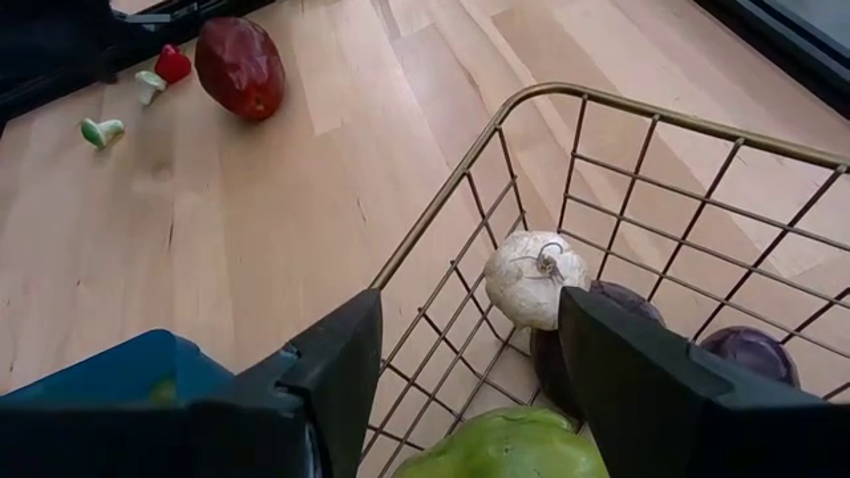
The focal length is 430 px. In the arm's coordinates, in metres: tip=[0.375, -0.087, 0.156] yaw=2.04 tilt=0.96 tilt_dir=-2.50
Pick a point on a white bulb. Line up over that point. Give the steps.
White bulb: at (538, 280)
Going straight down, the gripper lands at: (503, 401)
Gap right in the image ~ 0.020 m
Gap up in the image ~ 0.029 m
Image right, in the arm's axes = (cos(yaw), sin(yaw)) = (cos(2.04), sin(2.04)) = (-0.452, 0.892)
Image up, in the arm's axes = (-sin(yaw), cos(yaw)) = (-0.892, -0.452)
Move = gap right * image right + gap up * image up = 0.020 * (-0.452, 0.892) + 0.029 * (-0.892, -0.452) = (-0.035, 0.005) m
Goal = tip + move = (0.375, -0.087) + (-0.035, 0.005) = (0.340, -0.082) m
Distance to move = sqrt((-0.035)**2 + 0.005**2) = 0.035 m
Lined up already (within 0.02 m)? 0.035 >= 0.02, so no
